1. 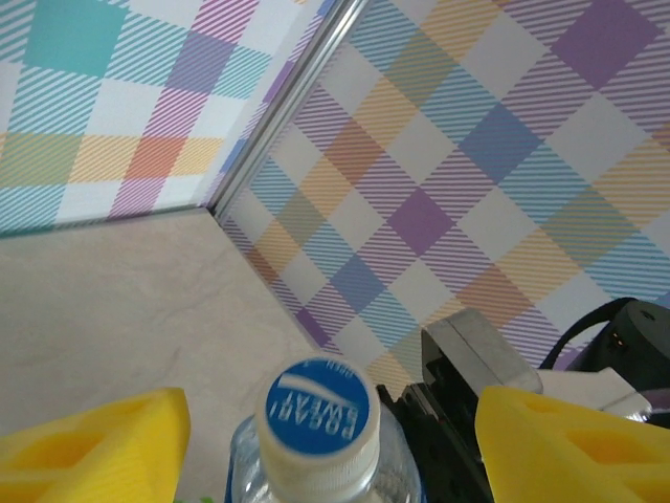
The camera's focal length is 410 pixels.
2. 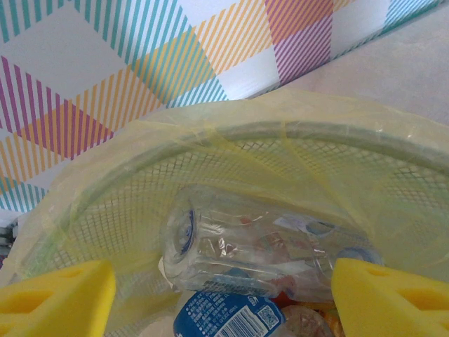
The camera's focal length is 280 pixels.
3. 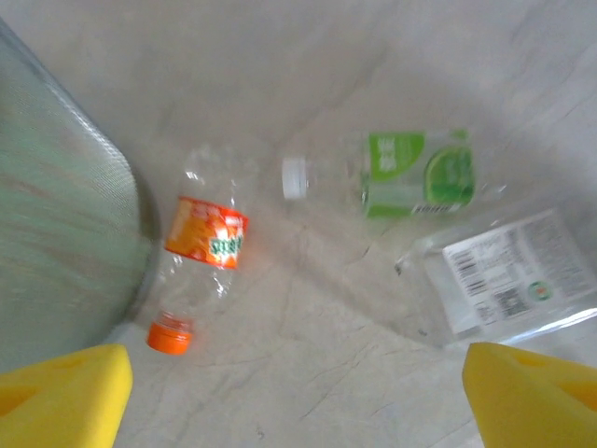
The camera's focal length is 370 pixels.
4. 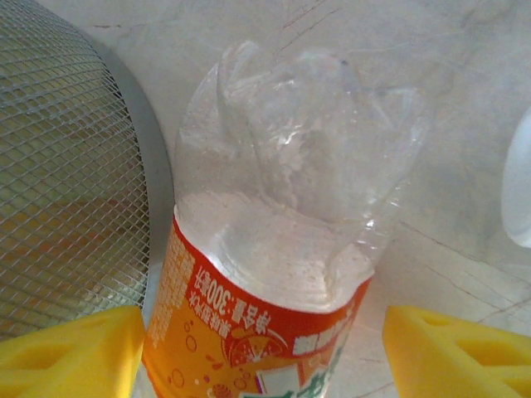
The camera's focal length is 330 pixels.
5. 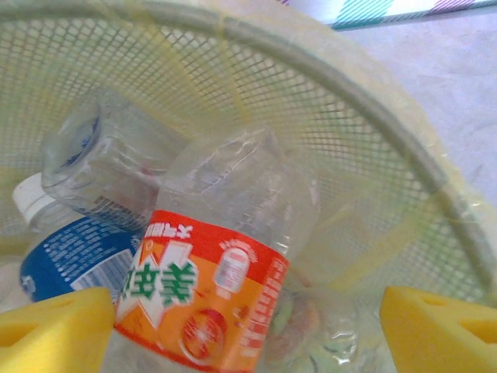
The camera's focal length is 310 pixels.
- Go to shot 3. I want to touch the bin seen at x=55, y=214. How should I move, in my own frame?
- left by 11.4 cm; up by 0.1 cm; forward by 9.0 cm
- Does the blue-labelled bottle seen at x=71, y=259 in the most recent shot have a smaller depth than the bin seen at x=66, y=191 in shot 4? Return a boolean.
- false
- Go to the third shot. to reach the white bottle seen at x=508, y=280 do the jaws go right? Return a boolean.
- true
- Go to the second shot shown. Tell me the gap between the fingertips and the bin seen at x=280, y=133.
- approx. 6.1 cm
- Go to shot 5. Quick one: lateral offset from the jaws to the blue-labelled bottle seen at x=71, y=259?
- left by 7.9 cm
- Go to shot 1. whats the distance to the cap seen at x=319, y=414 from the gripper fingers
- approx. 1.0 cm
